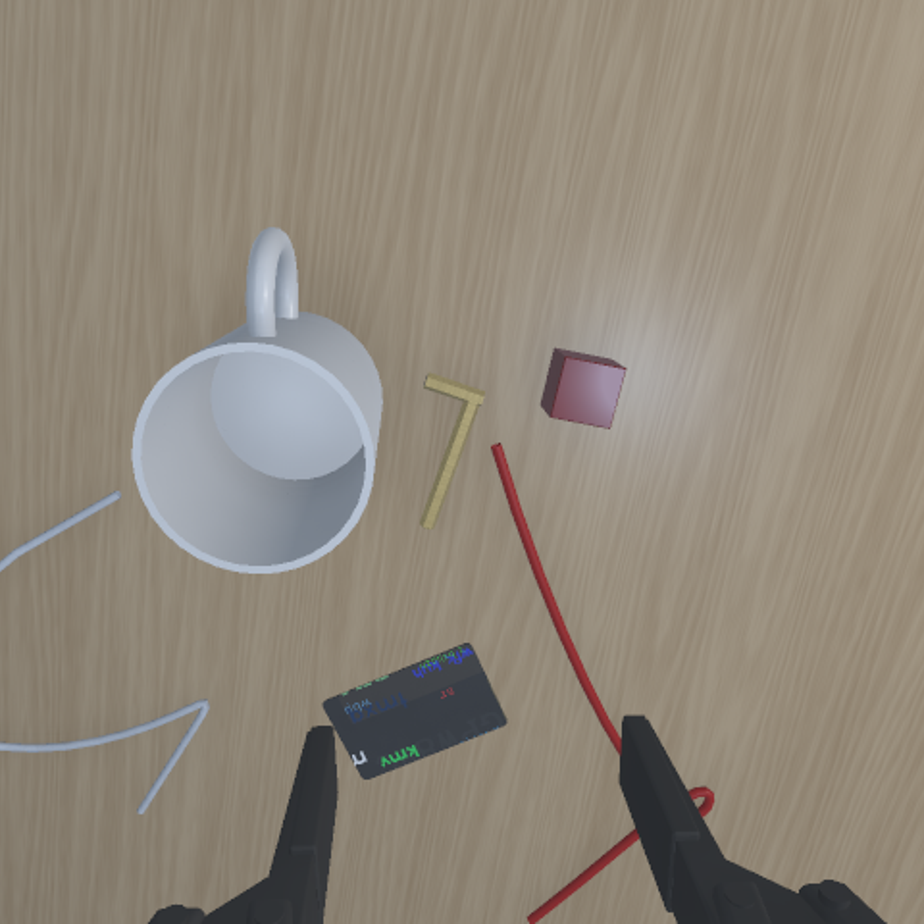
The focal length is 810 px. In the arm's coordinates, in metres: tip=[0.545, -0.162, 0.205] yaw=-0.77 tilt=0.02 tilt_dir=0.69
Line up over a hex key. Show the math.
Hex key: pixel (455, 441)
Spot straight below the gripper: (438, 467)
Gap right in the picture ≈ 0.008 m
Gap up in the picture ≈ 0.015 m
Picture right, in the arm's axes = (cos(yaw), sin(yaw)) = (cos(-0.77), sin(-0.77)) = (0.718, -0.696)
Picture up, in the arm's axes = (-sin(yaw), cos(yaw)) = (0.696, 0.718)
Move = gap right × picture right + gap up × picture up = 0.008 × (0.718, -0.696) + 0.015 × (0.696, 0.718) = (0.016, 0.005) m
Goal = tip + move = (0.545, -0.162) + (0.016, 0.005) = (0.561, -0.157) m
Length of the move = √(0.016² + 0.005²) = 0.017 m
Lined up before moving (within 0.02 m)? 0.017 < 0.02, so yes
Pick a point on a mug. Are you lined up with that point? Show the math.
Mug: pixel (262, 432)
Spot straight below the gripper: (438, 467)
Gap right in the picture ≈ -0.083 m
Gap up in the picture ≈ 0.021 m
Picture right, in the arm's axes = (cos(yaw), sin(yaw)) = (cos(-0.77), sin(-0.77)) = (0.718, -0.696)
Picture up, in the arm's axes = (-sin(yaw), cos(yaw)) = (0.696, 0.718)
Move = gap right × picture right + gap up × picture up = -0.083 × (0.718, -0.696) + 0.021 × (0.696, 0.718) = (-0.045, 0.073) m
Goal = tip + move = (0.545, -0.162) + (-0.045, 0.073) = (0.500, -0.089) m
Length of the move = √((-0.045)² + 0.073²) = 0.086 m
Lined up (within 0.02 m)? 0.086 ≥ 0.02, so no
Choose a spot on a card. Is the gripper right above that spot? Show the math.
Card: pixel (416, 711)
Spot straight below the gripper: (438, 467)
Gap right in the picture ≈ -0.014 m
Gap up in the picture ≈ -0.135 m
Picture right, in the arm's axes = (cos(yaw), sin(yaw)) = (cos(-0.77), sin(-0.77)) = (0.718, -0.696)
Picture up, in the arm's axes = (-sin(yaw), cos(yaw)) = (0.696, 0.718)
Move = gap right × picture right + gap up × picture up = -0.014 × (0.718, -0.696) + (-0.135) × (0.696, 0.718) = (-0.104, -0.087) m
Goal = tip + move = (0.545, -0.162) + (-0.104, -0.087) = (0.441, -0.249) m
Length of the move = √((-0.104)² + (-0.087)²) = 0.136 m
Lined up (within 0.02 m)? 0.136 ≥ 0.02, so no
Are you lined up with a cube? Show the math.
Cube: pixel (582, 387)
Spot straight below the gripper: (438, 467)
Gap right in the picture ≈ 0.063 m
Gap up in the picture ≈ 0.043 m
Picture right, in the arm's axes = (cos(yaw), sin(yaw)) = (cos(-0.77), sin(-0.77)) = (0.718, -0.696)
Picture up, in the arm's axes = (-sin(yaw), cos(yaw)) = (0.696, 0.718)
Move = gap right × picture right + gap up × picture up = 0.063 × (0.718, -0.696) + 0.043 × (0.696, 0.718) = (0.075, -0.013) m
Goal = tip + move = (0.545, -0.162) + (0.075, -0.013) = (0.620, -0.175) m
Length of the move = √(0.075² + (-0.013)²) = 0.076 m
Lined up (within 0.02 m)? 0.076 ≥ 0.02, so no
